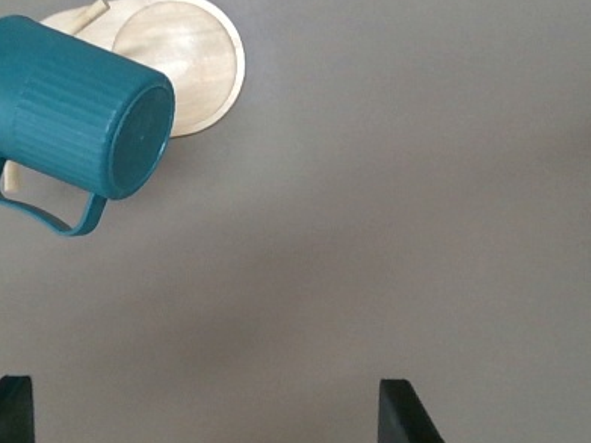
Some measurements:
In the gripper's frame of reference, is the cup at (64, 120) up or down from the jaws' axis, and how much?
Up by 7.5 cm.
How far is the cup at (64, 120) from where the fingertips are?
18.6 cm.
